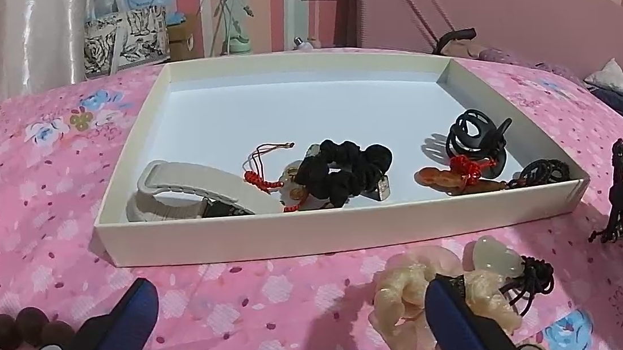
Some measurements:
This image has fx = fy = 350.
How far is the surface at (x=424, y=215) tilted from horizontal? 89 deg
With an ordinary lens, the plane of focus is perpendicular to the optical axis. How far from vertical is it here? 37 deg
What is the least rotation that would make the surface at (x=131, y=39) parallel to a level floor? 71 deg
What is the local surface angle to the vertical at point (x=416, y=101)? 89 deg
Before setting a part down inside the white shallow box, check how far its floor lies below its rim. 28 millimeters
